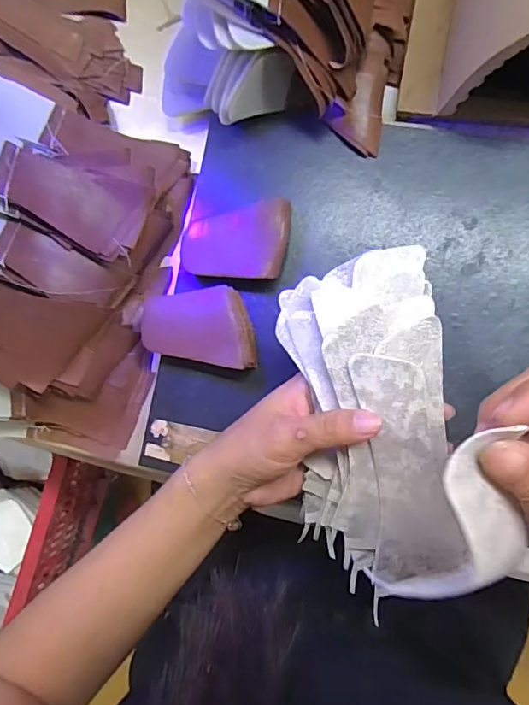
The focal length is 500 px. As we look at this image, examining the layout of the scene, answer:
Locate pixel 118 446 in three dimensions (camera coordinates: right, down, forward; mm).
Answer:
(-124, 80, 433)

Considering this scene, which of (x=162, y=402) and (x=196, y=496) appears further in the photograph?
(x=162, y=402)

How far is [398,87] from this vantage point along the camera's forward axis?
41.2 centimetres

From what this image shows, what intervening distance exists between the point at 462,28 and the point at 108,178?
29.9cm

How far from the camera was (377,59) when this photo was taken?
387 millimetres

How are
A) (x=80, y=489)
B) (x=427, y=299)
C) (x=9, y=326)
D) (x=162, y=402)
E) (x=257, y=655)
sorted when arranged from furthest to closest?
(x=80, y=489)
(x=162, y=402)
(x=9, y=326)
(x=427, y=299)
(x=257, y=655)

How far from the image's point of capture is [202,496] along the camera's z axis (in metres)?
0.320

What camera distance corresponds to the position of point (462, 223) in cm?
38.4

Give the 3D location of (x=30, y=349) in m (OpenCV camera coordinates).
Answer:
(-0.175, -0.003, 0.379)

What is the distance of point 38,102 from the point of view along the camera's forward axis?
0.385m

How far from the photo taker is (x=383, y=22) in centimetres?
37.9

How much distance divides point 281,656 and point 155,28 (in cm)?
49.9

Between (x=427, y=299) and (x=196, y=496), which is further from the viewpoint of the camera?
(x=196, y=496)

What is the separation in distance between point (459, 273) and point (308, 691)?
0.295 meters

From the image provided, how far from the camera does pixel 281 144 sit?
15.96 inches

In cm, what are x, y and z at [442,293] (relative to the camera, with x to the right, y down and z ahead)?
(13.7, -4.6, 38.4)

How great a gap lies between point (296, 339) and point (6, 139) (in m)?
0.248

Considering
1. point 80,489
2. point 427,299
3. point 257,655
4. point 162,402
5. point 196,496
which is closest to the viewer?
point 257,655

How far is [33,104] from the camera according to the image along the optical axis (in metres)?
0.383

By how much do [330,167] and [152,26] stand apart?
0.727 ft

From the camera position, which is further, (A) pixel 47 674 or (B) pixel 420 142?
(B) pixel 420 142

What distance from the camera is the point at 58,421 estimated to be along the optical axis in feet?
1.380

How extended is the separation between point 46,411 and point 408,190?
1.119 ft
